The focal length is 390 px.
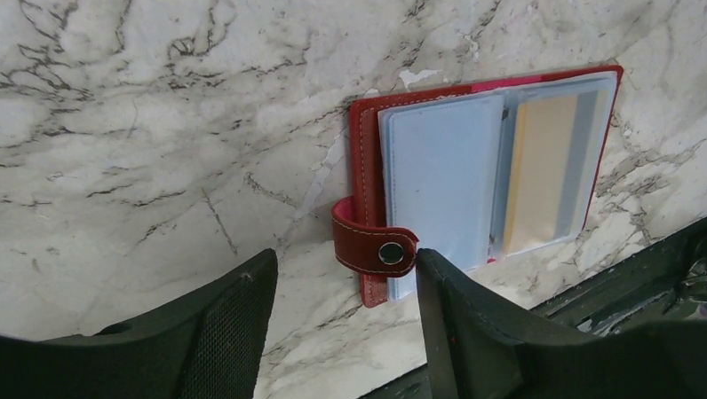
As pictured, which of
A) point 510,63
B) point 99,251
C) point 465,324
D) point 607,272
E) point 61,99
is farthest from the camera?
point 607,272

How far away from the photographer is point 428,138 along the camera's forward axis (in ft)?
0.534

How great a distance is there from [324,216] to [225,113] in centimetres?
6.0

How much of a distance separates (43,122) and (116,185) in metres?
0.027

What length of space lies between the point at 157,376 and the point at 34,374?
2.1cm

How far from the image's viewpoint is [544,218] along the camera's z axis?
210 mm

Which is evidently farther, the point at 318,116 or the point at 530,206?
the point at 530,206

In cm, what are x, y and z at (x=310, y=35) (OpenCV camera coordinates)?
(-1.5, -5.9, 13.9)

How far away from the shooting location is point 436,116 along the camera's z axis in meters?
0.161

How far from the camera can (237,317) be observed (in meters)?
0.099

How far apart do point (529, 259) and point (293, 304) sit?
0.509ft

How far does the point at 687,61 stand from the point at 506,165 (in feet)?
0.510

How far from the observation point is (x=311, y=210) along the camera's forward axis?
0.544 feet

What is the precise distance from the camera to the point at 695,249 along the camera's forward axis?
32.3 cm

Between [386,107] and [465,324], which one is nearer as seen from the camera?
[465,324]

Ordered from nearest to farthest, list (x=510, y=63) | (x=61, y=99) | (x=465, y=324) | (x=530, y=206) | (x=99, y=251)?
(x=465, y=324)
(x=61, y=99)
(x=99, y=251)
(x=510, y=63)
(x=530, y=206)

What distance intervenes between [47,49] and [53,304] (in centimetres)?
8.7

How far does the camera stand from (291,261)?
0.171 m

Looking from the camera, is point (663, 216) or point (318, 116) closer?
point (318, 116)

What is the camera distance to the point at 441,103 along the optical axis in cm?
16.2

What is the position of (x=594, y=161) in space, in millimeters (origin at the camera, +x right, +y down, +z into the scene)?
(134, -21, 209)

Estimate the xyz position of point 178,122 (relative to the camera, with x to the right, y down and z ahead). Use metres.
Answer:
(-0.059, -0.026, 0.133)

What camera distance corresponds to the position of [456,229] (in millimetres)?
190
